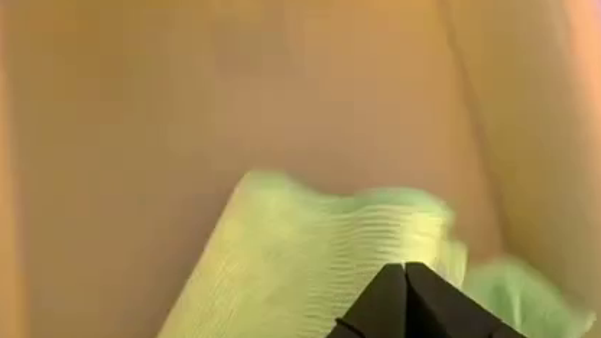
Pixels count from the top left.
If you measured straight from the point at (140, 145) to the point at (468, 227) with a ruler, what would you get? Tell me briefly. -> Just about 0.127 m.
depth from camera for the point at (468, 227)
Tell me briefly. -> The point at (468, 227) sits about 0.178 m away.
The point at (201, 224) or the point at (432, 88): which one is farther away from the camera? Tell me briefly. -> The point at (432, 88), I'd say.
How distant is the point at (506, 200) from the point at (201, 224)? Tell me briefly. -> That's roughly 0.121 m.
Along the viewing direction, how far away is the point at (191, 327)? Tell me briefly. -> 0.151 m.
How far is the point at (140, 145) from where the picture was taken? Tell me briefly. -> 0.172 m, roughly.
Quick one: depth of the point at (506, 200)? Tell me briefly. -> Around 0.183 m.
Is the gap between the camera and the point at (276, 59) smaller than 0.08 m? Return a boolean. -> false
